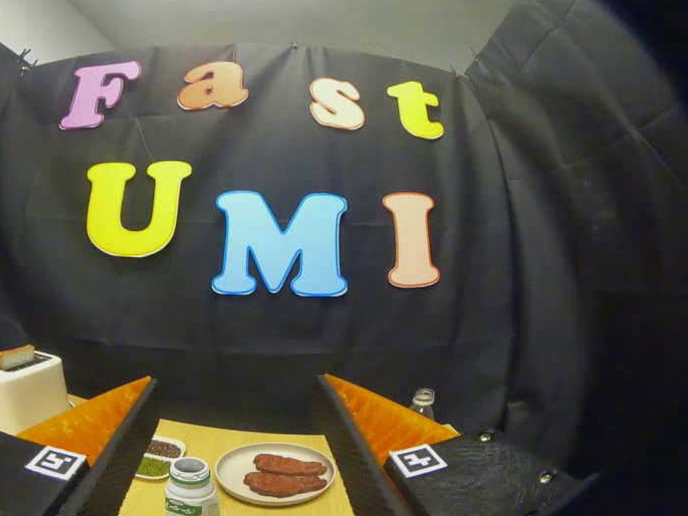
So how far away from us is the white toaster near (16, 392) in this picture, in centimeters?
28.7 cm
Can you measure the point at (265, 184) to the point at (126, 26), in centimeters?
239.2 cm
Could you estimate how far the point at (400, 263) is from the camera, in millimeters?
870 mm
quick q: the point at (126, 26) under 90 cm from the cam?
no
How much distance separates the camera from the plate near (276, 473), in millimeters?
422 mm
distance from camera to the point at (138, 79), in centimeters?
80.8 cm
